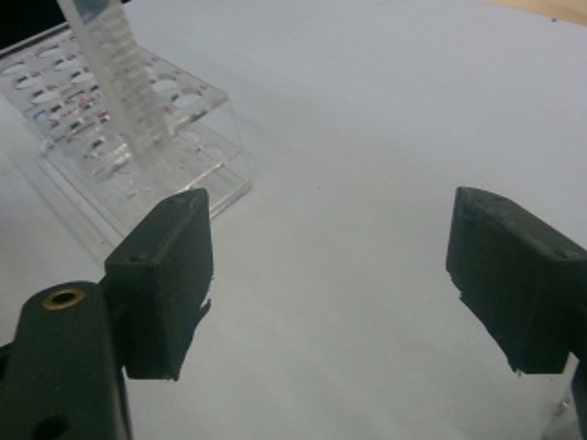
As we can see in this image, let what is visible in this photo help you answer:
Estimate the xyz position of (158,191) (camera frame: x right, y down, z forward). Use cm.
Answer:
(-7.6, -1.6, 22.6)

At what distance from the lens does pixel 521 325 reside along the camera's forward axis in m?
0.07

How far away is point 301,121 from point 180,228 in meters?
0.23

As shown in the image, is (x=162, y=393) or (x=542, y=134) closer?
(x=162, y=393)

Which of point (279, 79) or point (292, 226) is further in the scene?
point (279, 79)

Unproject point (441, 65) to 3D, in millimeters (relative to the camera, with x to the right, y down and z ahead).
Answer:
(122, -128, 325)

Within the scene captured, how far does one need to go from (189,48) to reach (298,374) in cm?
32.6

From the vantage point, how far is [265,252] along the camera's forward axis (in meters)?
0.23

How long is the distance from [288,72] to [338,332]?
0.23m

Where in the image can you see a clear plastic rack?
(88, 129)

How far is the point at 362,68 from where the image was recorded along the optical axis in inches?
13.10

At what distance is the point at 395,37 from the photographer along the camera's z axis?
358mm

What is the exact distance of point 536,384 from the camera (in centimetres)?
17.0

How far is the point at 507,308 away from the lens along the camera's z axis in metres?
0.08

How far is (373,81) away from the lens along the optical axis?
12.60 inches

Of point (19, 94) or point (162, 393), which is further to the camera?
point (19, 94)

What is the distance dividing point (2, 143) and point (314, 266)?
0.896 feet

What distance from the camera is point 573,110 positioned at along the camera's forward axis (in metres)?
0.27
